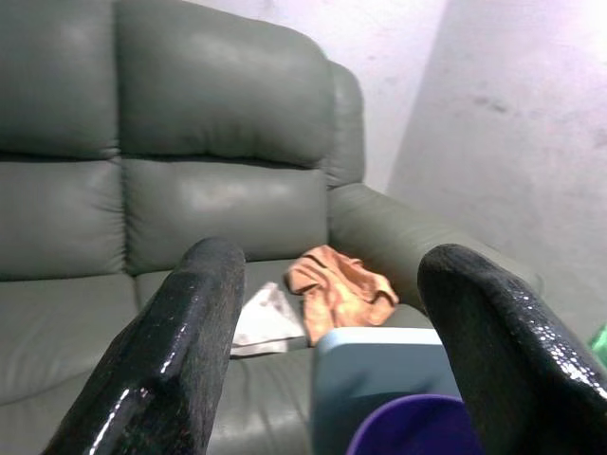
| point (559,123) depth value | 106.9 cm |
| real distance point (33,120) to point (229,293) | 92.7 cm |
| point (280,305) rearward offset from point (229,293) | 71.7 cm |
| depth reading for point (18,436) | 46.6 cm |
